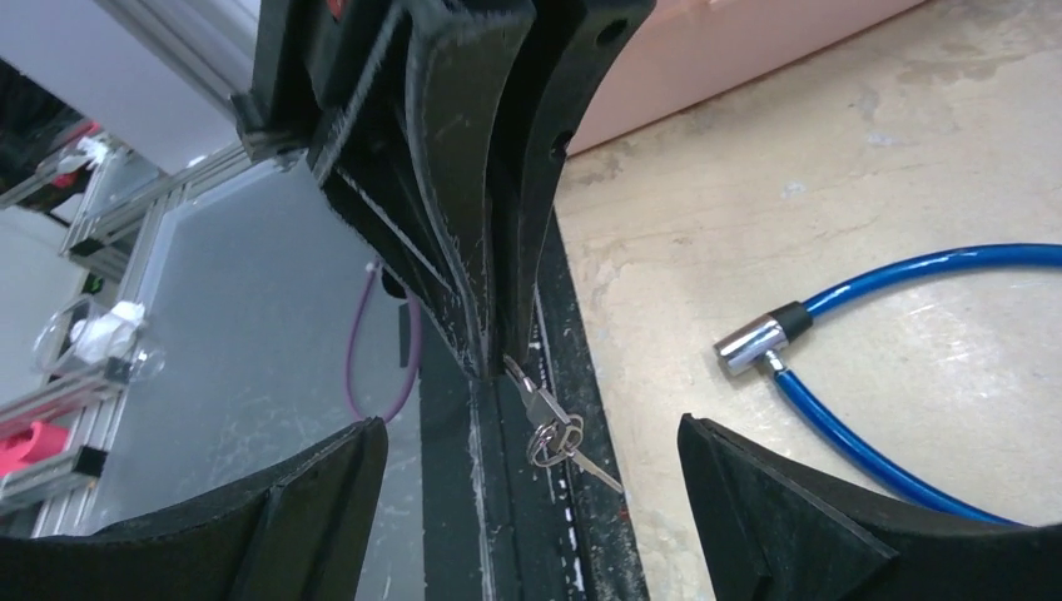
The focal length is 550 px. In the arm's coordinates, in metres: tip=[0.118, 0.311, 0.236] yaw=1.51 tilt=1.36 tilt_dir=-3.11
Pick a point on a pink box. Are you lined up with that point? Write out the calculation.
Pink box: pixel (705, 44)
Going straight down, the gripper lands at: (557, 422)
Gap right in the picture: about 0.073 m
Gap up in the picture: about 0.334 m
Picture right, in the arm's axes = (cos(yaw), sin(yaw)) = (cos(1.51), sin(1.51)) = (0.061, 0.998)
Picture up, in the arm's axes = (-sin(yaw), cos(yaw)) = (-0.998, 0.061)
Move = gap right * picture right + gap up * picture up = 0.073 * (0.061, 0.998) + 0.334 * (-0.998, 0.061) = (-0.329, 0.093) m
Target = tip + move = (0.118, 0.311) + (-0.329, 0.093) = (-0.211, 0.404) m
Length of the move = sqrt((-0.329)^2 + 0.093^2) = 0.342 m
Lined up (within 0.02 m)? 0.342 >= 0.02, so no
